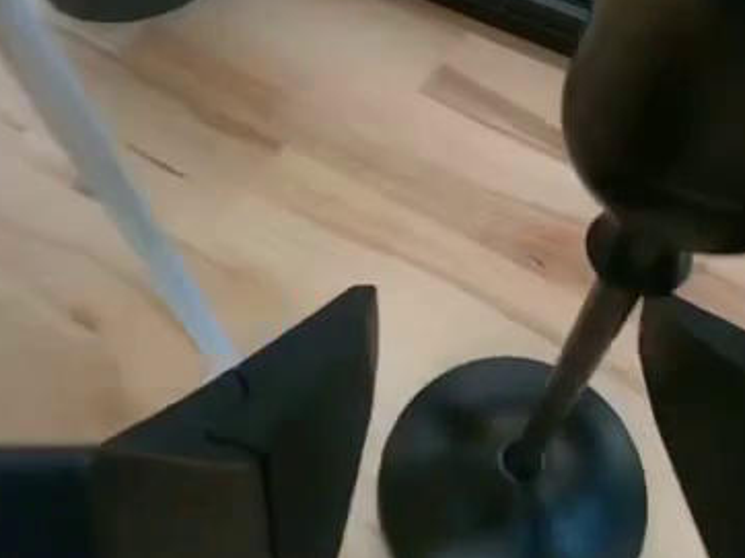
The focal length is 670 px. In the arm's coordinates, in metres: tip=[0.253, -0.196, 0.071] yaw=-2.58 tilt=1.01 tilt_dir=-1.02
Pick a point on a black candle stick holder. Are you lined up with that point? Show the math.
Black candle stick holder: pixel (601, 322)
Spot straight below the gripper: (516, 315)
Error right in the image ~ 0.008 m
Error up in the image ~ -0.013 m
Image right, in the arm's axes = (cos(yaw), sin(yaw)) = (cos(-2.58), sin(-2.58)) = (-0.846, -0.533)
Image up, in the arm's axes = (-sin(yaw), cos(yaw)) = (0.533, -0.846)
Move = error right * image right + error up * image up = 0.008 * (-0.846, -0.533) + (-0.013) * (0.533, -0.846) = (-0.014, 0.007) m
New position = tip + move = (0.253, -0.196) + (-0.014, 0.007) = (0.239, -0.189) m
Distance to move = sqrt((-0.014)**2 + 0.007**2) = 0.016 m
Lined up (within 0.02 m)? 0.016 < 0.02, so yes
